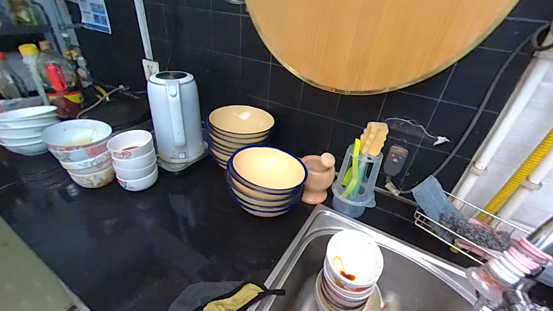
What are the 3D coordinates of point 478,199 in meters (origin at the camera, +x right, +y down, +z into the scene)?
(0.468, 0.103, 0.586)

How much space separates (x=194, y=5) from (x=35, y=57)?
700 mm

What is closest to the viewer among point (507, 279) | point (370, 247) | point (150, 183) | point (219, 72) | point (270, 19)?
point (507, 279)

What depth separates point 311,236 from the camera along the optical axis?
2.048 ft

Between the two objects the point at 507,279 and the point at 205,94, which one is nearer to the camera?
the point at 507,279

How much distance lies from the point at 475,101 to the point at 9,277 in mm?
1388

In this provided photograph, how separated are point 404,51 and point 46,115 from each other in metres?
1.039

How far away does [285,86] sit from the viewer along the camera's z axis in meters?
0.735

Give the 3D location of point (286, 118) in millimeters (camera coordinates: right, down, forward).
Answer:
(30, -111, 752)

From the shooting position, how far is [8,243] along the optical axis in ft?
2.388

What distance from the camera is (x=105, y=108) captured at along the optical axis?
3.347ft

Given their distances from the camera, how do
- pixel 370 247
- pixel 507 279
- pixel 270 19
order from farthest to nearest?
pixel 370 247
pixel 270 19
pixel 507 279

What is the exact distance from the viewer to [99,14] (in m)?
1.053

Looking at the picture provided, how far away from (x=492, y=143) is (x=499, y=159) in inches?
2.31

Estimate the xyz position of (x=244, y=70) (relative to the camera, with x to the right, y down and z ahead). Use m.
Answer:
(-0.103, -0.269, 0.782)

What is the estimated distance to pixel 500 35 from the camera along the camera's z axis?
0.456 metres

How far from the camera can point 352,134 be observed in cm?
70.1

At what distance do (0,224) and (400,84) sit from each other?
1.094 metres

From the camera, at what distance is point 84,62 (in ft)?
3.647

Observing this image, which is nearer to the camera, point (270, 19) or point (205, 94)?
point (270, 19)

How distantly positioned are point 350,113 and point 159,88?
54.2 centimetres

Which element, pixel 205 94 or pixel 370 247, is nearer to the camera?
pixel 370 247

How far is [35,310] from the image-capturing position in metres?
0.889
